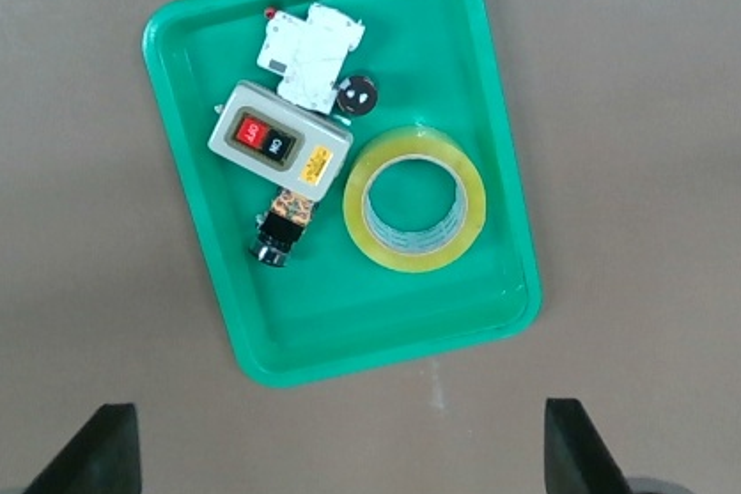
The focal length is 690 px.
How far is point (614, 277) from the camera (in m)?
0.607
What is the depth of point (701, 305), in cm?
61.4
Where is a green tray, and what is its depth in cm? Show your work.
Pixel: (334, 314)
Opposite edges: (189, 203), (509, 129)
Size in the image = sqrt((509 - 189)**2 + (203 - 129)**2) = 328 px
Physical size ~ 26.3 cm
Depth = focal length * physical size / size in the image = 690 * 26.3 / 328 = 55.3 cm
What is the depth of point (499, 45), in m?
0.560
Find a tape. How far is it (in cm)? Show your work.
Pixel: (412, 252)
Opposite edges: (362, 151), (464, 252)
Size in the image = sqrt((464 - 362)**2 + (252 - 151)**2) = 144 px
Physical size ~ 11.5 cm
Depth = focal length * physical size / size in the image = 690 * 11.5 / 144 = 55.1 cm
